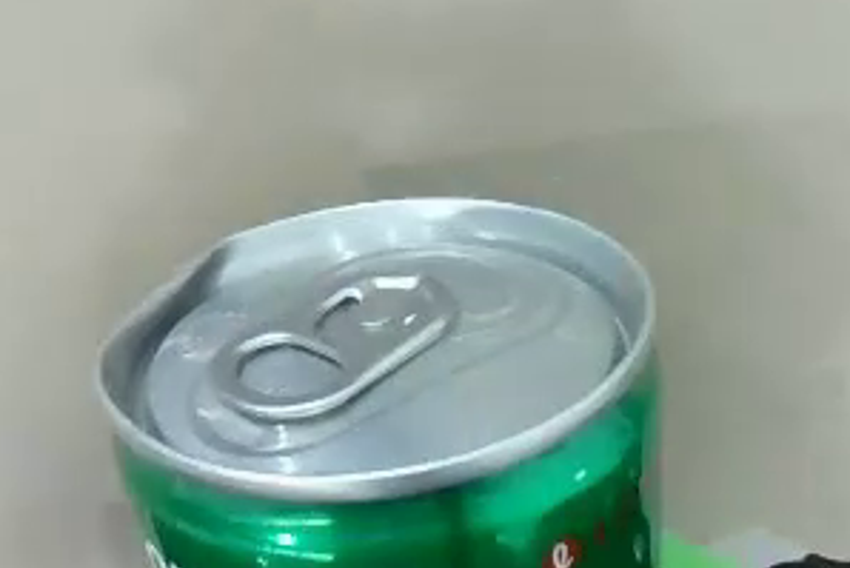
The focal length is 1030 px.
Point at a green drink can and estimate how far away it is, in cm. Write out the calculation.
Position in the image: (383, 406)
Opposite edges: (145, 527), (658, 504)
Size in the image = √((658 - 145)² + (527 - 504)²) = 514 px
Actual size ≈ 5.5 cm
Distance = focal length × actual size / size in the image = 1030 × 5.5 / 514 = 11.0 cm
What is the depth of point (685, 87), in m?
0.14
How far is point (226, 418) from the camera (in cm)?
10.2
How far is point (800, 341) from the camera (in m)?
0.15
